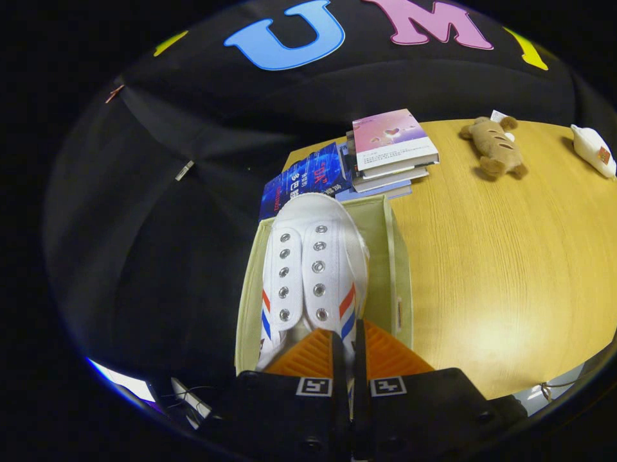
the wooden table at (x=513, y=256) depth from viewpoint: 9 inches
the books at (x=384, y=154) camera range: 14 inches
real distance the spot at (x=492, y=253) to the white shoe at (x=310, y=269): 13 inches
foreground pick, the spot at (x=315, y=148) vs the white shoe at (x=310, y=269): the white shoe at (x=310, y=269)
